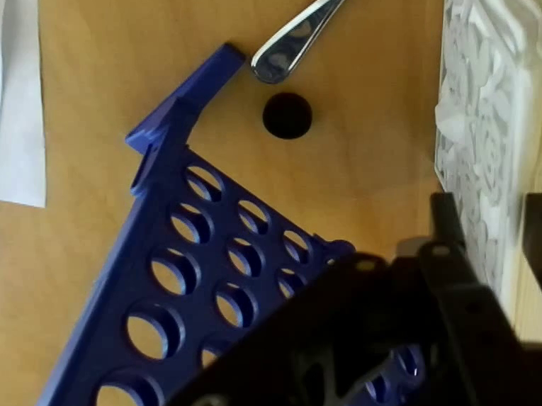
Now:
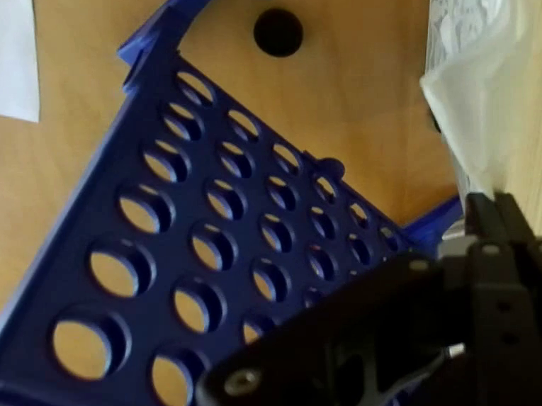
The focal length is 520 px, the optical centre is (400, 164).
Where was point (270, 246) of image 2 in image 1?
hidden
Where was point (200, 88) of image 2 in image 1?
[209, 179]
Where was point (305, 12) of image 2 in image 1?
[314, 94]
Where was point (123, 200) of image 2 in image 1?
[131, 316]
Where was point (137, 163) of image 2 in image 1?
[145, 275]
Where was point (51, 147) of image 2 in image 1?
[56, 230]
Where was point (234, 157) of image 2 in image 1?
[244, 252]
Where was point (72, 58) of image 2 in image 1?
[80, 145]
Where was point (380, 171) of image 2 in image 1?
[390, 243]
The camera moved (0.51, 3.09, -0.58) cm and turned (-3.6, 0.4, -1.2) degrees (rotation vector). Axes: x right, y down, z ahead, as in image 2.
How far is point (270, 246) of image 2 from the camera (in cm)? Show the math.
Same point in image 1: hidden, so can't triangulate
Estimated depth ≈ 26.6 cm
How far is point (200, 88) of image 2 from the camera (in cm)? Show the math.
Same point in image 1: (209, 179)
Lens distortion: small
Corrected for the turn = (209, 179) rotated by (3.6, -0.4, 1.2) degrees = (205, 142)
Parallax in y = 142 - 88 = 54 px
Pixels from centre = 142 - 164 = -22 px
Depth = (focal length * move down - pixels from centre * move ahead) / parallax = (520 * 3.09 - (-22) * (-0.58)) / 54 = (1606.8 - 12.76) / 54 = 1594.04 / 54 = 29.5 cm
